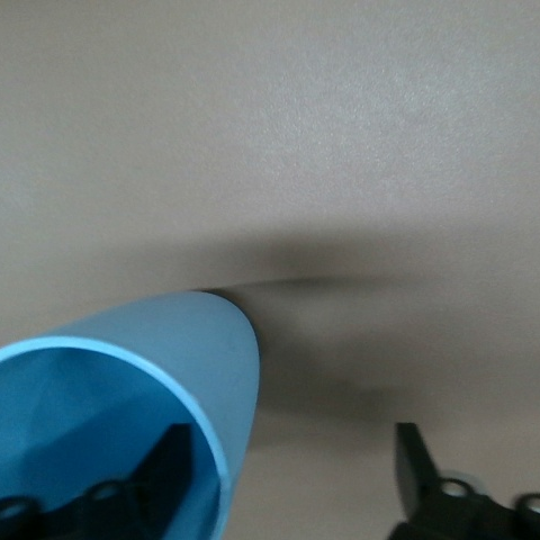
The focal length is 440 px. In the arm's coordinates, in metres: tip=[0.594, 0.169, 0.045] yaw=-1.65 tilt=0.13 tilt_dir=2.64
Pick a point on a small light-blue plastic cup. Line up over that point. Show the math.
Small light-blue plastic cup: at (63, 410)
Where the gripper would land: (305, 378)
Offset right in the image ≈ -0.083 m
Offset up in the image ≈ 0.017 m, ignoring height (the point only appears below the landing spot because of the viewpoint)
Image right, in the arm's axes = (cos(yaw), sin(yaw)) = (cos(-1.65), sin(-1.65)) = (-0.079, -0.997)
Image up, in the arm's axes = (-sin(yaw), cos(yaw)) = (0.997, -0.079)
Move = offset right · image right + offset up · image up = -0.083 · (-0.079, -0.997) + 0.017 · (0.997, -0.079) = (0.024, 0.081) m
Target = tip + move = (0.594, 0.169) + (0.024, 0.081) = (0.618, 0.250) m
Distance to move = √(0.024² + 0.081²) = 0.084 m
Lined up to begin with (within 0.02 m)? 0.084 ≥ 0.02, so no
